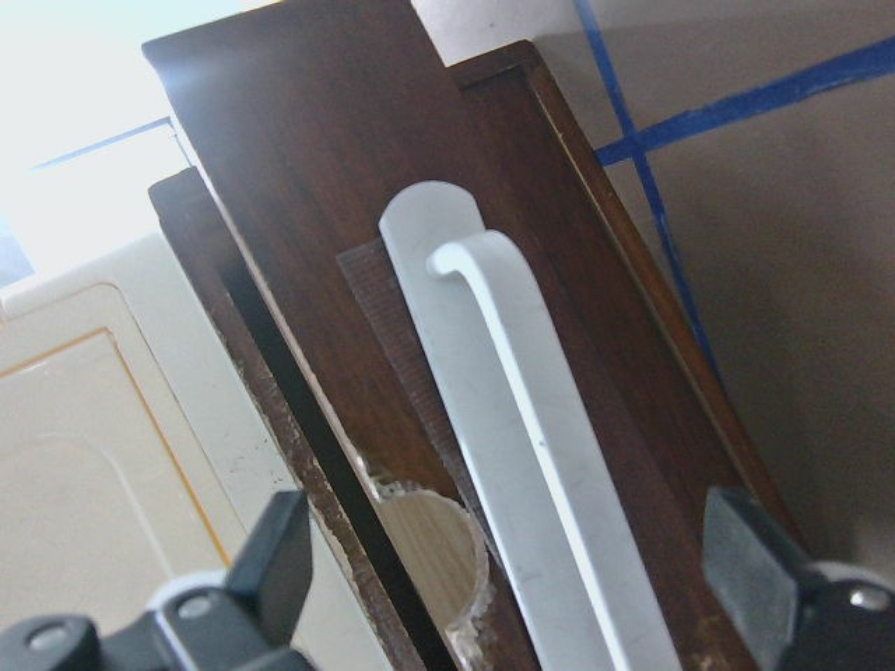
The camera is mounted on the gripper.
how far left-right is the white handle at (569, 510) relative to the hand 1.4 cm to the right
